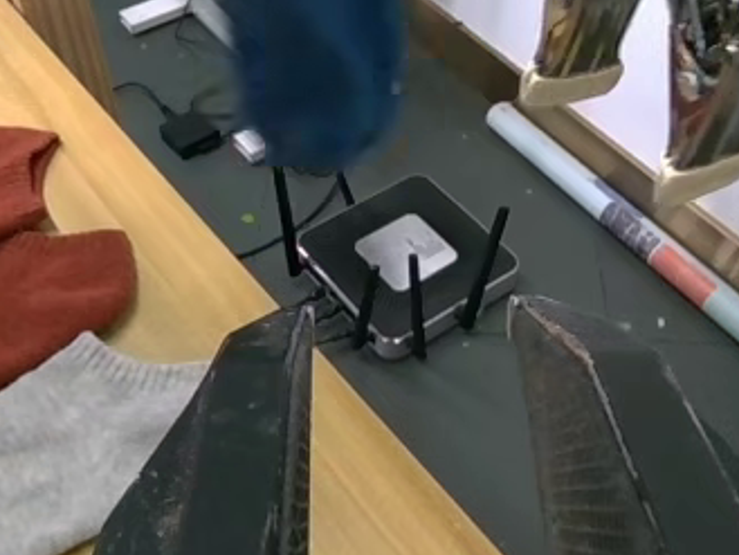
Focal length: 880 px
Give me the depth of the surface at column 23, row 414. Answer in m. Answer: Approx. 0.339 m
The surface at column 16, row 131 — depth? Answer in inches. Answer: Approx. 17.9 in
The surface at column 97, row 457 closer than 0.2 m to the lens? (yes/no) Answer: No
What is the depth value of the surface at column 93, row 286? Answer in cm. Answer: Approx. 38.1 cm
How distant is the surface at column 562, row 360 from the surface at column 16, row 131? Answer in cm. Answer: Approx. 43.0 cm
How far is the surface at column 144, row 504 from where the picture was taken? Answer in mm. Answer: Approx. 69 mm
